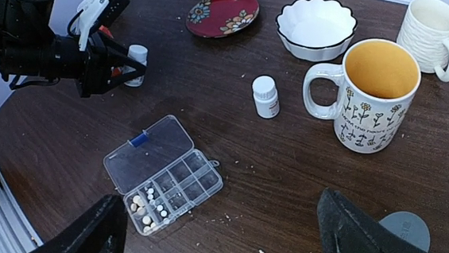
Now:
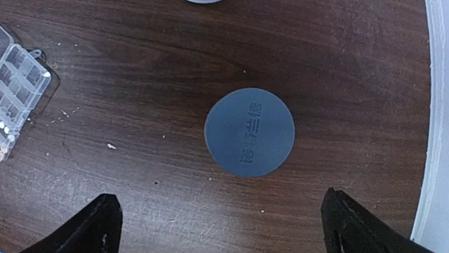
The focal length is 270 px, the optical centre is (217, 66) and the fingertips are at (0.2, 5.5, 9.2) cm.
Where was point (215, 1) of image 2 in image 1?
[371, 152]
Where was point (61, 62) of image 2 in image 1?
[235, 176]
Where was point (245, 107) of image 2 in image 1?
[400, 224]
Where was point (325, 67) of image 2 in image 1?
[448, 211]
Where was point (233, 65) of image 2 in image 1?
[377, 205]
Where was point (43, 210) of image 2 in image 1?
out of view
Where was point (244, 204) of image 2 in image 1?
out of view
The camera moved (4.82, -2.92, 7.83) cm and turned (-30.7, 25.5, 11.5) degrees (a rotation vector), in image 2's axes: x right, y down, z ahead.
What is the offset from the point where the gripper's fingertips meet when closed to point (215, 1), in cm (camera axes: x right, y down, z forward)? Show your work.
Match in image 1: (371, 152)
Lens distortion: too large to triangulate
Estimated depth ≈ 26.8 cm
Right of the camera = (x - centre x) × depth / focal length = (215 - 217) × 26.8 / 270 = -0.2 cm
Down from the camera = (y - centre y) × depth / focal length = (1 - 66) × 26.8 / 270 = -6.5 cm
From the fingertips = (right, down, depth) - fingertips = (-0.2, -6.5, 26.8) - (0.2, 5.5, 9.2) = (-0.4, -12.0, 17.6) cm
If I closed now, would that point be between the fingertips? no
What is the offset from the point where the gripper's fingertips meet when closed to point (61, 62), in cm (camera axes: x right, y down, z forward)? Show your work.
Match in image 1: (235, 176)
Lens distortion: too large to triangulate
Estimated depth ≈ 25.6 cm
Right of the camera ≈ -16.7 cm
Down from the camera ≈ -0.4 cm
From the fingertips = (right, down, depth) - fingertips = (-16.7, -0.4, 25.6) - (0.2, 5.5, 9.2) = (-16.9, -5.9, 16.4) cm
If I closed now, would that point be between the fingertips? no
